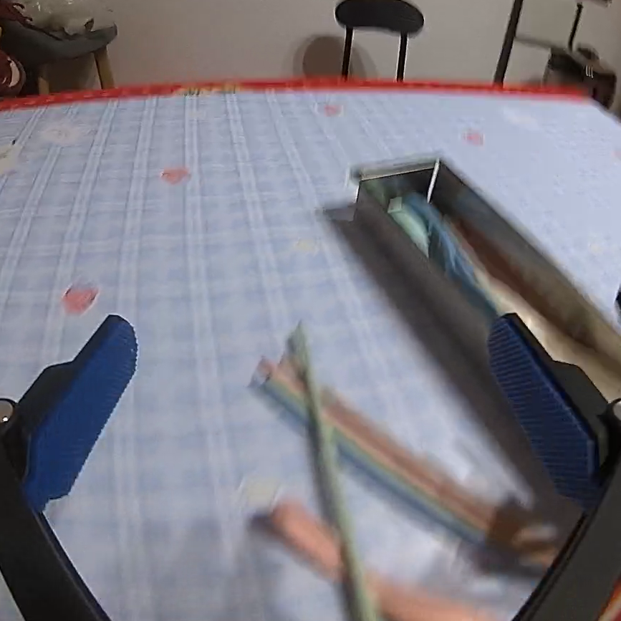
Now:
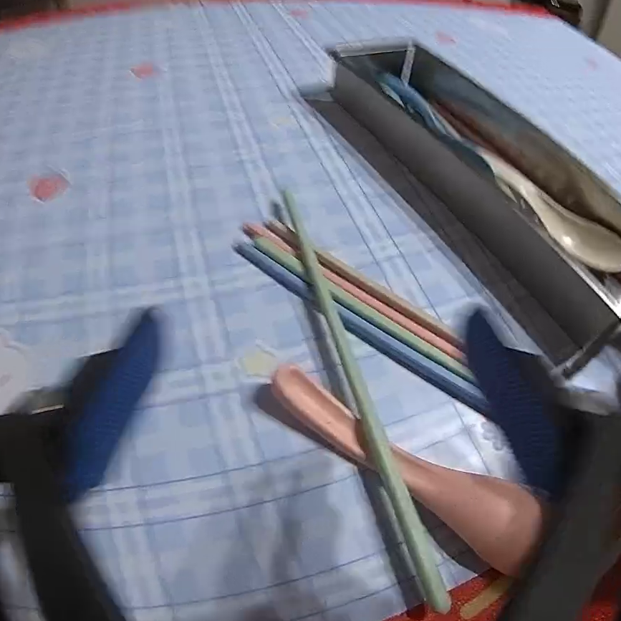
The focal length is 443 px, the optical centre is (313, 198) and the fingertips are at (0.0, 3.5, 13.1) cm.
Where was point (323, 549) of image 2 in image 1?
out of view
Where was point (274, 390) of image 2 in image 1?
[274, 519]
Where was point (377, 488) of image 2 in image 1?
[350, 602]
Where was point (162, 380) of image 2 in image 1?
[178, 502]
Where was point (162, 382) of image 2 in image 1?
[178, 503]
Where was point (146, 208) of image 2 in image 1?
[170, 334]
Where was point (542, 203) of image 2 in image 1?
[547, 336]
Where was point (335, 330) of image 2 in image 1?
[331, 468]
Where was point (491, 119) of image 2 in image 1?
[507, 243]
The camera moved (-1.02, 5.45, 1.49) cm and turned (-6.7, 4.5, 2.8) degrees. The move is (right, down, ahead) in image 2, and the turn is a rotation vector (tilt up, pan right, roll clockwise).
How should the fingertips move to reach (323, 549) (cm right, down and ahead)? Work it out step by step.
Match in image 1: out of view, so can't triangulate
Estimated depth ≈ 12.7 cm
Right of the camera ≈ 0.4 cm
Down from the camera ≈ 13.1 cm
Offset = (right, down, depth) − fingertips = (0.4, 13.1, 12.7) − (0.0, 3.5, 13.1) = (0.4, 9.6, -0.4) cm
Between the fingers? no
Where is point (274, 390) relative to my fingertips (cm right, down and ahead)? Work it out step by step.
Match in image 1: (274, 519)
Lens distortion: too large to triangulate
Estimated depth ≈ 16.8 cm
Right of the camera ≈ -1.6 cm
Down from the camera ≈ 7.8 cm
Offset = (right, down, depth) − fingertips = (-1.6, 7.8, 16.8) − (0.0, 3.5, 13.1) = (-1.6, 4.3, 3.7) cm
Between the fingers? no
